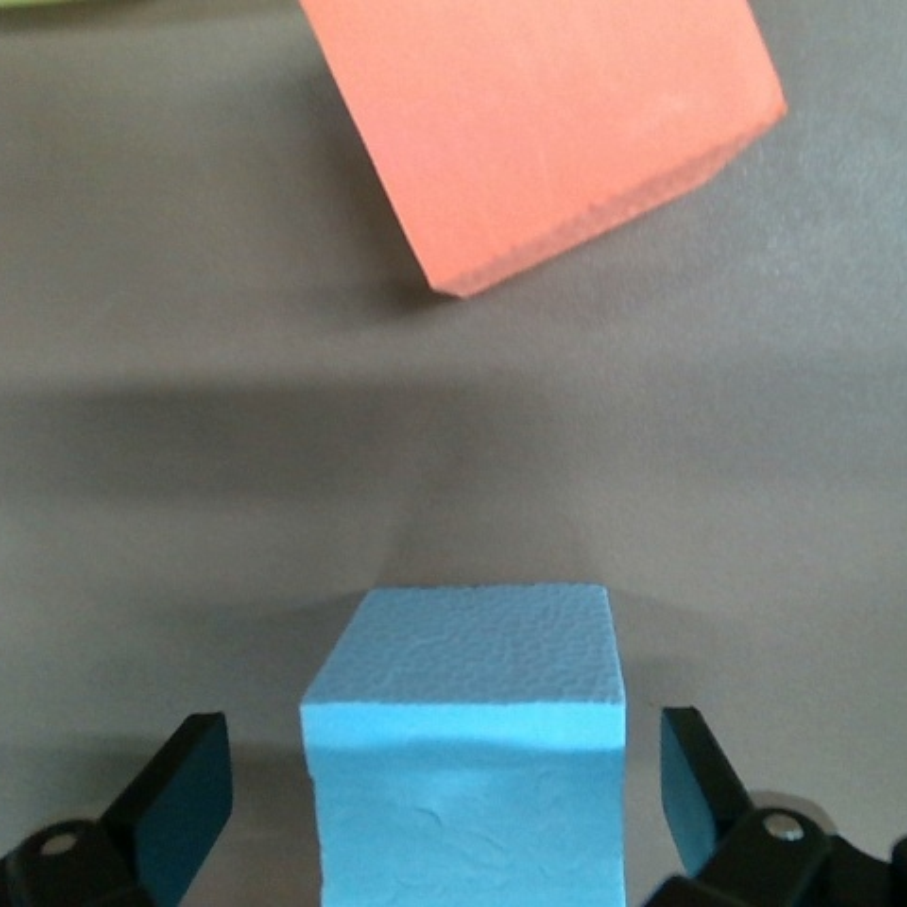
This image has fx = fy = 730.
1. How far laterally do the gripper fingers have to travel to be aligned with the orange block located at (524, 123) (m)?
right: 0.015m
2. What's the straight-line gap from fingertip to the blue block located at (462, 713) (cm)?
4.2cm
